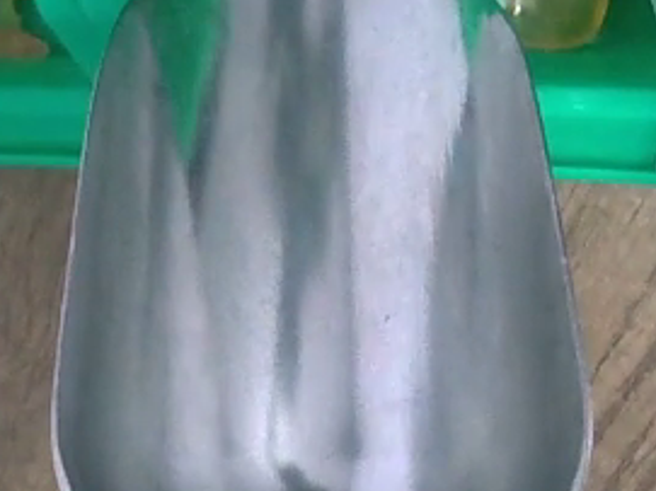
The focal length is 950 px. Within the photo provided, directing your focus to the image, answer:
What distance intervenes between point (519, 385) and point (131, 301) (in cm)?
4.6

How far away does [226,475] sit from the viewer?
0.346 feet

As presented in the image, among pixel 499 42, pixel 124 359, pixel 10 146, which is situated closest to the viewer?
pixel 124 359

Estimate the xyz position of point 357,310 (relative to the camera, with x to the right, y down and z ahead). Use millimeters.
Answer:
(3, 8, 115)

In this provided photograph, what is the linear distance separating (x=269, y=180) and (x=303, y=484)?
0.040 m

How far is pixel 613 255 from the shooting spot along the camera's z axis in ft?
0.799

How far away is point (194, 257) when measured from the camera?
118 mm

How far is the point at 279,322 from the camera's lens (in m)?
0.115

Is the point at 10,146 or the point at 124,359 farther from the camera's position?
the point at 10,146

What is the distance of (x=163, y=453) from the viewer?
0.342ft

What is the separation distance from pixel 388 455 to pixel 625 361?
0.527ft

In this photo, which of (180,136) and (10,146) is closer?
(180,136)

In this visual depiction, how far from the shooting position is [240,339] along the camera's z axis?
11.4cm

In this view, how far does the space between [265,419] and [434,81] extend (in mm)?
53

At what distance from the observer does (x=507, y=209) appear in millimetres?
119

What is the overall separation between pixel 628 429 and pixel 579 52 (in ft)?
0.337

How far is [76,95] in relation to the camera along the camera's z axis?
22.5 centimetres

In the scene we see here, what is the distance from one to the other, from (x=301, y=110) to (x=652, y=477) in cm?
17.7

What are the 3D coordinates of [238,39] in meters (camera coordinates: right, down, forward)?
(-0.012, -0.028, 0.136)

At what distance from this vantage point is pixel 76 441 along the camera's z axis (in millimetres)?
98

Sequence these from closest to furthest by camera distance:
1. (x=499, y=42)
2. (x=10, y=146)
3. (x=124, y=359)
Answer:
1. (x=124, y=359)
2. (x=499, y=42)
3. (x=10, y=146)

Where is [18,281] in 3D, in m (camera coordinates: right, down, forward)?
(-0.097, 0.012, 0.298)

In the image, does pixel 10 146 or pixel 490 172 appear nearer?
pixel 490 172
